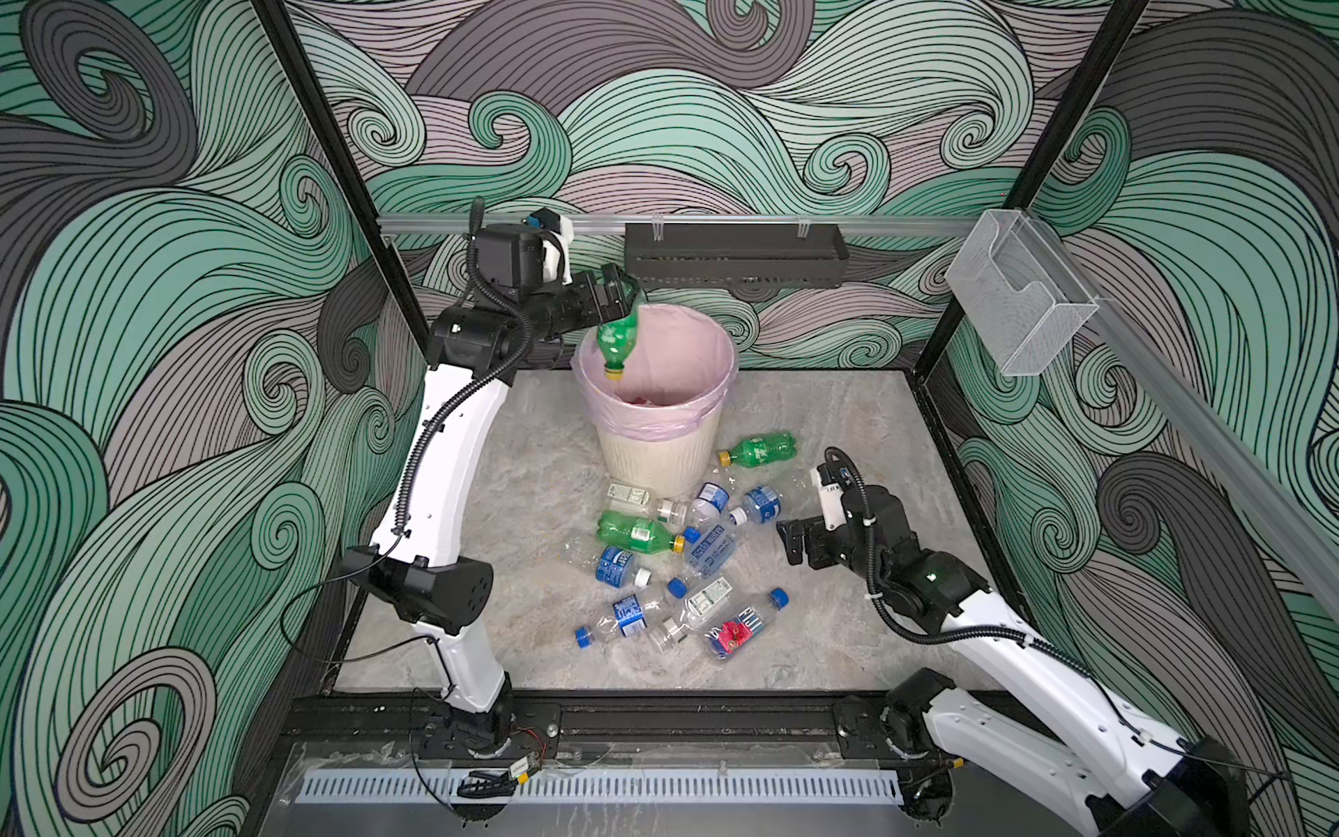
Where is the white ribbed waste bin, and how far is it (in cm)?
(672, 465), 91.2 cm
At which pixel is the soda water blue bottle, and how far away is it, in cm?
(713, 549), 88.1 cm
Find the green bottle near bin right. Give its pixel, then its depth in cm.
(778, 447), 102.7 cm
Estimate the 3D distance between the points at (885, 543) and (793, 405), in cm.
61.9
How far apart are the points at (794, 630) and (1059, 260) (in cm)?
73.9
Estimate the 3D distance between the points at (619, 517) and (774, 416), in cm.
43.6
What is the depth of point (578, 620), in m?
0.859
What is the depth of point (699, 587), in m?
0.842
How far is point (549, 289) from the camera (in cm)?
58.7
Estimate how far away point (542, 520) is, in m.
0.988
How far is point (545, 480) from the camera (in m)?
1.038
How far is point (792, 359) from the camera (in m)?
1.250
